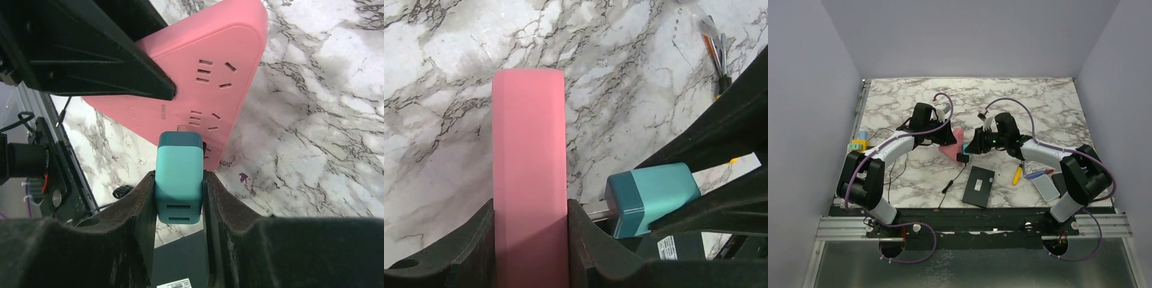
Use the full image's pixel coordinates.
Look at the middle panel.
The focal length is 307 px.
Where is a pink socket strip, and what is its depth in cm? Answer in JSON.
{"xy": [529, 148], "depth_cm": 12.2}
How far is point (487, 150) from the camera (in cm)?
23.1
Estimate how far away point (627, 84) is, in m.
0.29
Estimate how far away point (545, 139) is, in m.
0.12
